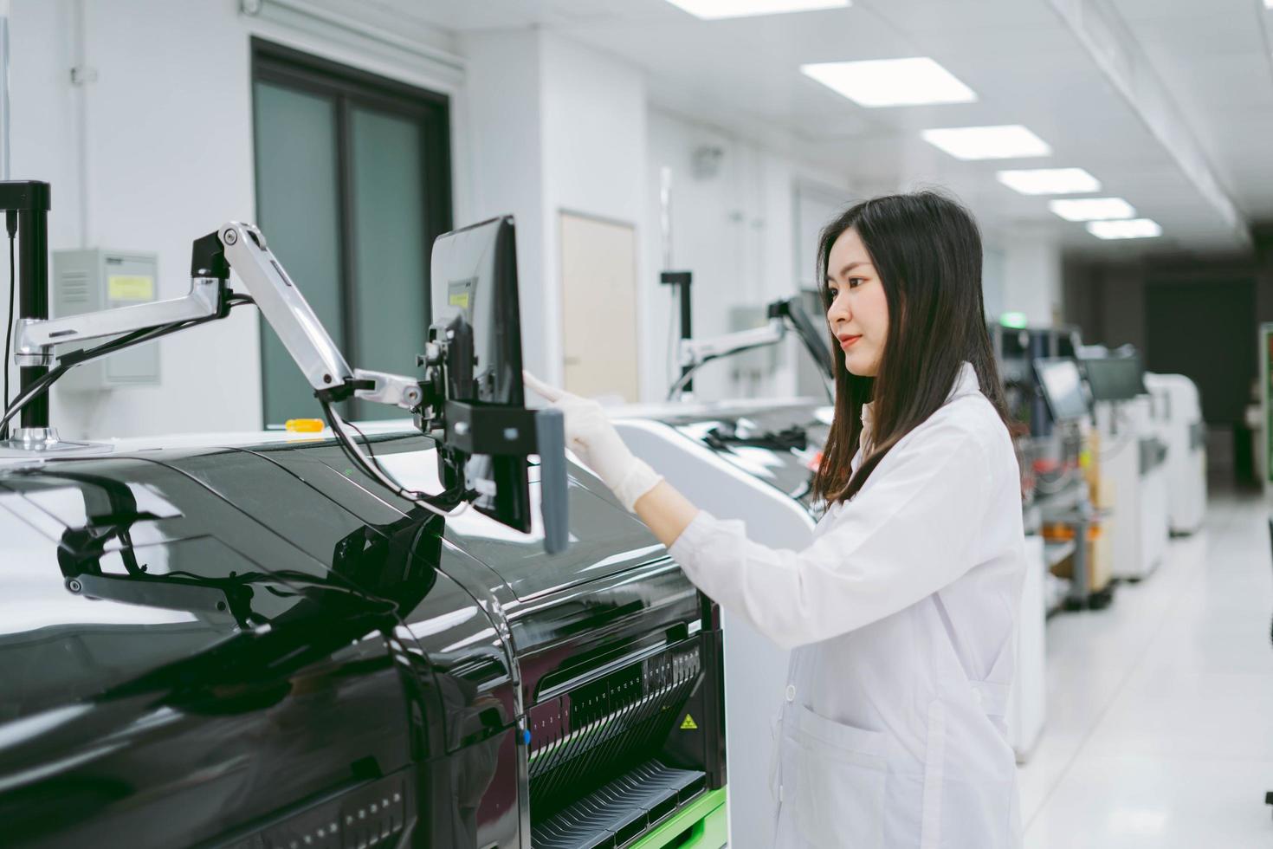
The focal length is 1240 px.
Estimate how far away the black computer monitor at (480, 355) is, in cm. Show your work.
Edges: (486, 220), (514, 529)
True span ~ 32.0 cm
Span in the image = sqrt((514 - 486)**2 + (529 - 220)**2) = 310 px
Distance from the camera = focal length * true span / span in the image = 1240 * 32.0 / 310 = 128.0 cm
